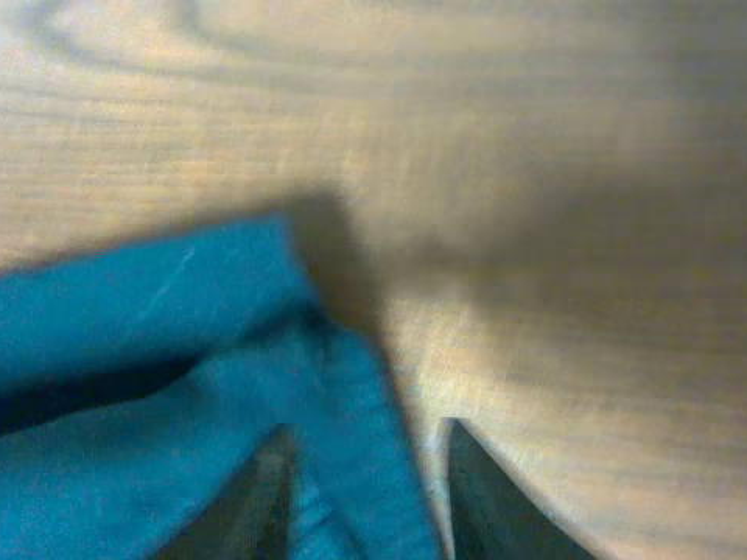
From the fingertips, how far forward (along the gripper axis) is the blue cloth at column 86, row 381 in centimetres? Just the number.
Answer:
9.8
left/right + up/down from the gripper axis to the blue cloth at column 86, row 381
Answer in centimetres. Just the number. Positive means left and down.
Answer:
(+11.5, +5.4)
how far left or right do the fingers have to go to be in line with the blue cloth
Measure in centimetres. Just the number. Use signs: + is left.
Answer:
+11.5
